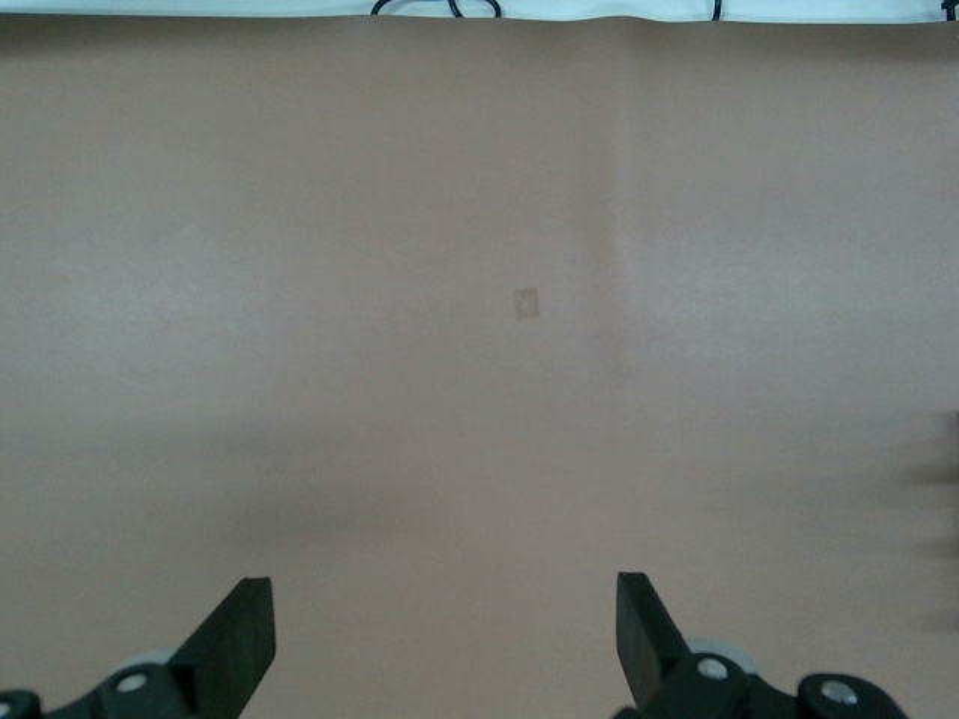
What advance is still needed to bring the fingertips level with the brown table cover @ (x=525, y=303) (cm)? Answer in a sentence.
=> In the gripper's forward direction, the gap from the tips to the brown table cover @ (x=525, y=303) measures 42.7 cm.
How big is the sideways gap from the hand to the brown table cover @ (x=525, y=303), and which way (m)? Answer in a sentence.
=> Measured left/right from the fingertips, the brown table cover @ (x=525, y=303) sits 0.050 m to the right.
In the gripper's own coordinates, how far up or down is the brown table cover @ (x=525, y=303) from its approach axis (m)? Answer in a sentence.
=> In gripper coordinates, the vertical correction needed to align with the brown table cover @ (x=525, y=303) is 0.088 m up.
